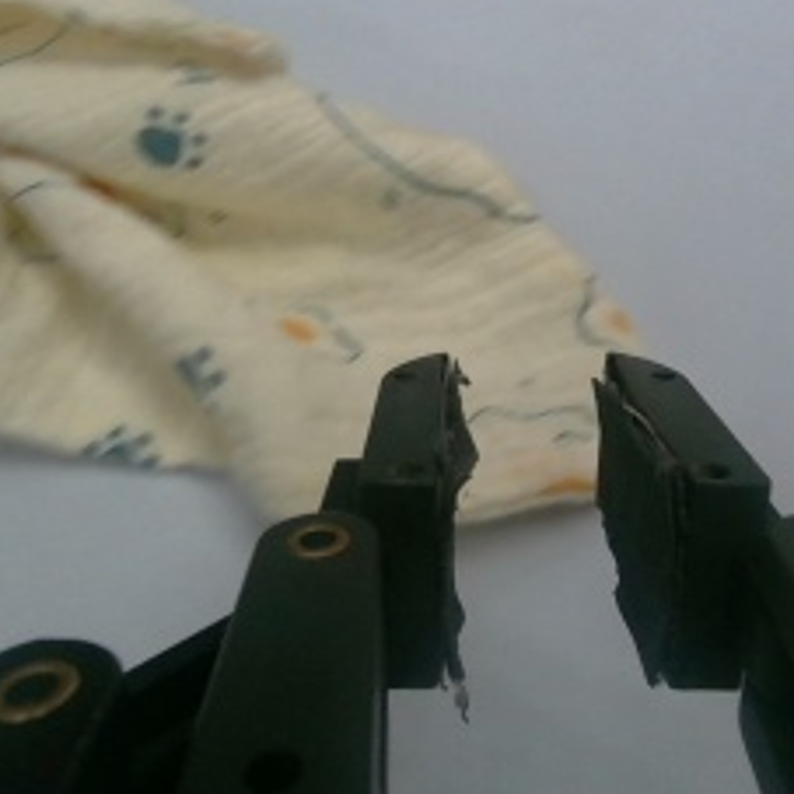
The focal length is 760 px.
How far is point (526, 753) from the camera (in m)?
0.150
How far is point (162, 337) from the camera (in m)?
0.173
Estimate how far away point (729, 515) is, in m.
0.071
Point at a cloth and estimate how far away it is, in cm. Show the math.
Pixel: (134, 250)
Edge pixels: (91, 454), (217, 25)
Apparent span = sqrt((217 - 91)^2 + (454 - 25)^2) = 447 px
Actual span: about 11.2 cm
Depth = focal length * actual span / apparent span = 760 * 11.2 / 447 = 19.0 cm
